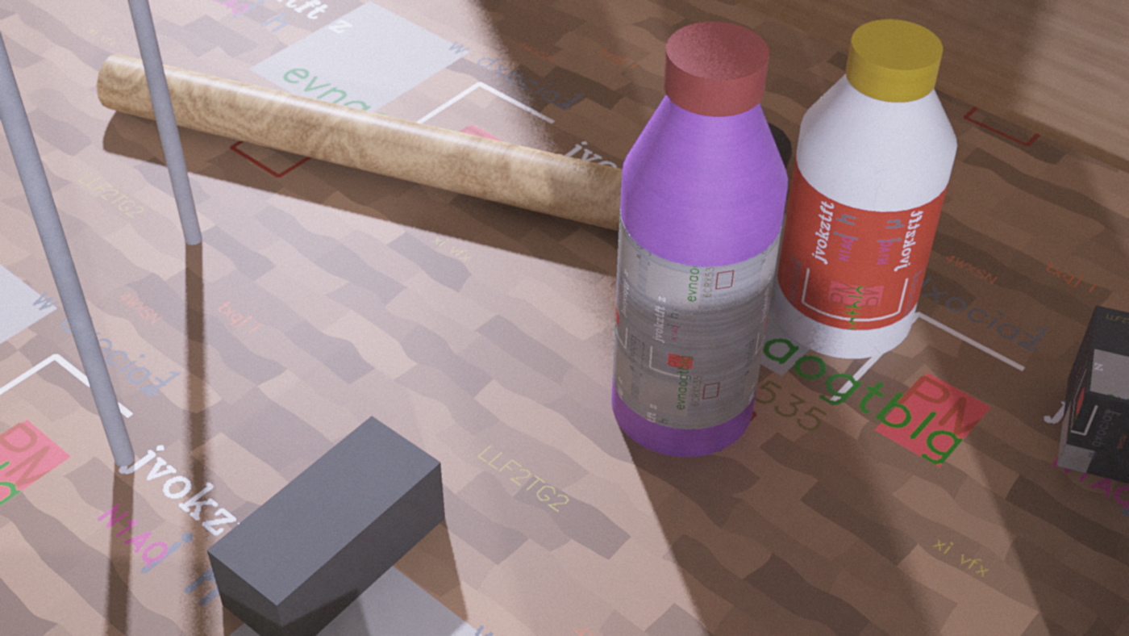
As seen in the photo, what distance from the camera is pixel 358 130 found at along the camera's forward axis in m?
0.59

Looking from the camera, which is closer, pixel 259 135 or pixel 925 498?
pixel 925 498

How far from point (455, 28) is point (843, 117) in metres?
0.27

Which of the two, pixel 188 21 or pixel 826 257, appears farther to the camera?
pixel 188 21

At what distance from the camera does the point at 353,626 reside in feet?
1.47

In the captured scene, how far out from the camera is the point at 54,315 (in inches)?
21.55

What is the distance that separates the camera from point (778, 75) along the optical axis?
0.67 metres

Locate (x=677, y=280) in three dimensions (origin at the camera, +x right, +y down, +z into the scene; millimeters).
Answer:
(36, -12, 441)

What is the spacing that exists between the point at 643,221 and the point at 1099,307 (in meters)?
0.18

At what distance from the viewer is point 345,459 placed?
0.46 meters

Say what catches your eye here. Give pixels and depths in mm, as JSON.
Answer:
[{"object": "bottle", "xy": [697, 248], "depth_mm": 430}]

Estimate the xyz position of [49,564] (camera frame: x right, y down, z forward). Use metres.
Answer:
(-0.170, 0.081, 0.464)

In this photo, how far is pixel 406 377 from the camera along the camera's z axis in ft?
1.72

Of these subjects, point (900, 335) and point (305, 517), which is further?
point (900, 335)

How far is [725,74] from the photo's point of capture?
40.2 centimetres

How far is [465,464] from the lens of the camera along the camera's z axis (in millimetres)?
496

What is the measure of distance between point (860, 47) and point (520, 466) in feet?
0.60

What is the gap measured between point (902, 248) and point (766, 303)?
65 millimetres
